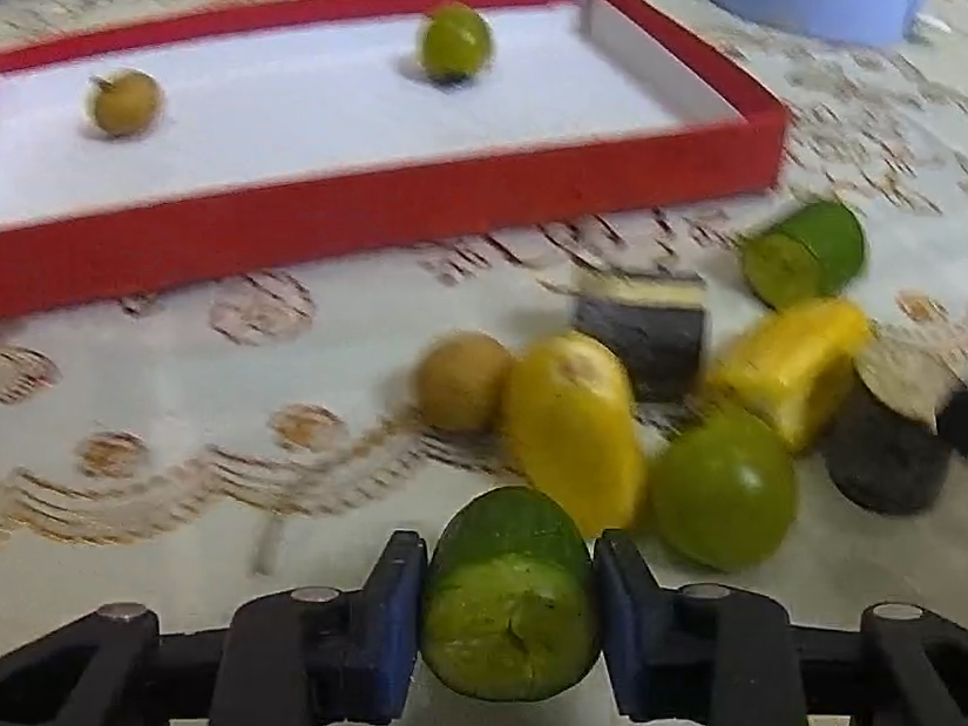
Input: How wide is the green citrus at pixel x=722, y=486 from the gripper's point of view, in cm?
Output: 3.4
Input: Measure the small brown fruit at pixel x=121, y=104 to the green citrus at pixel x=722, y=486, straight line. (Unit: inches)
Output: 11.1
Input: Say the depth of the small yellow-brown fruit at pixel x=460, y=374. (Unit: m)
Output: 0.216
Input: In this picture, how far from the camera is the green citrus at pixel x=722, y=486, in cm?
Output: 18.3
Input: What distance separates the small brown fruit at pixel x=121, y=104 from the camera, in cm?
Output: 32.9
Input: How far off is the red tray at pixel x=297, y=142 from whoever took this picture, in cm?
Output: 34.5
